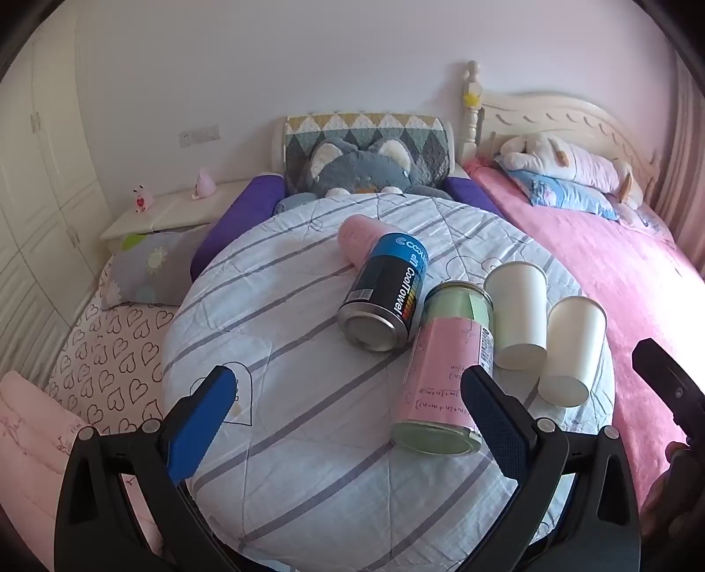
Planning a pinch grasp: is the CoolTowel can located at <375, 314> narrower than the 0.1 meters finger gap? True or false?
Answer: true
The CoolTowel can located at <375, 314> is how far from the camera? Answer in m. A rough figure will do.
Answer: 0.22 meters
